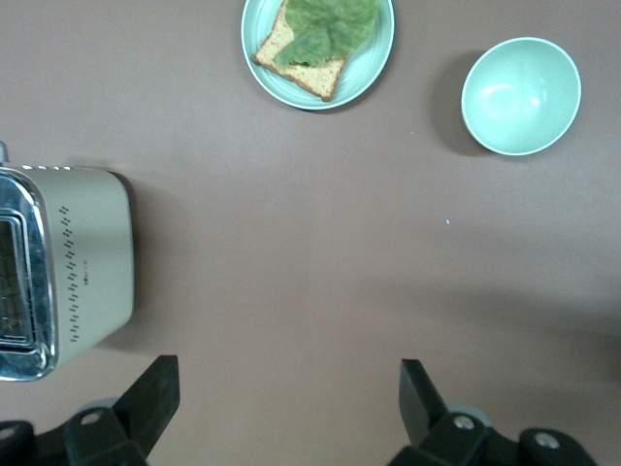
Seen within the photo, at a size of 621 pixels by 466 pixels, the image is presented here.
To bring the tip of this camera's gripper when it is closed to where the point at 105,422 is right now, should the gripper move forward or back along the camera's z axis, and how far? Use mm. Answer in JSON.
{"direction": "back", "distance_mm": 59}

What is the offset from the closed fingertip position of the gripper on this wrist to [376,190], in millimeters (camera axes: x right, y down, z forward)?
(101, -128, 372)

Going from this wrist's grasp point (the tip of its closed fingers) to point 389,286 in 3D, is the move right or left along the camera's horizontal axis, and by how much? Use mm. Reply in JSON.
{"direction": "right", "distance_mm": 123}

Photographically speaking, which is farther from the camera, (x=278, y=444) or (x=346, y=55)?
(x=278, y=444)

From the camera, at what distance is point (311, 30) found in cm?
47.7

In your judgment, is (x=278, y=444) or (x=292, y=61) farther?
(x=278, y=444)

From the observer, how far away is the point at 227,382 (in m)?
0.62

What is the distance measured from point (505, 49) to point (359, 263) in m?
0.33

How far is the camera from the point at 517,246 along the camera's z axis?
528 millimetres

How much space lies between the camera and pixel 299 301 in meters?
0.58

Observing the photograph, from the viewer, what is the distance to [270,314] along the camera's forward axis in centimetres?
58.7

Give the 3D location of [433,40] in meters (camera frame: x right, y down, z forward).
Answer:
(0.159, -0.261, 0.496)

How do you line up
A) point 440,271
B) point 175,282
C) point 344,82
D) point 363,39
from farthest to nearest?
point 175,282 > point 440,271 > point 344,82 > point 363,39

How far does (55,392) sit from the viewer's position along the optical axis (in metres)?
0.66

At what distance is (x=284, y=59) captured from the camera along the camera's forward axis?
48.7 centimetres

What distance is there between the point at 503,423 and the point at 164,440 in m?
0.56

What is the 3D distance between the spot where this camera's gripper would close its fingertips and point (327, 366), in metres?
0.45

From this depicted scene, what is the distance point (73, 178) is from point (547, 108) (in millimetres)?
607

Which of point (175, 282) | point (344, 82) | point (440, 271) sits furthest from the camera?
point (175, 282)

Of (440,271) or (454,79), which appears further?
(440,271)

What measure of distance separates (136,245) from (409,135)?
44.6cm

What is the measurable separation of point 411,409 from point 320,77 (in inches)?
18.00

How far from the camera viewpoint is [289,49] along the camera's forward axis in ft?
1.58

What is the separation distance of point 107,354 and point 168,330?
0.12 meters

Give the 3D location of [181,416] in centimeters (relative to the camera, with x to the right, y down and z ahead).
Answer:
(-22.4, 30.6, 63.6)

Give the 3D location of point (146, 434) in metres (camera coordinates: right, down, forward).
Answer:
(-0.055, 0.065, 0.123)

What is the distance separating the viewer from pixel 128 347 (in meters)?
0.62
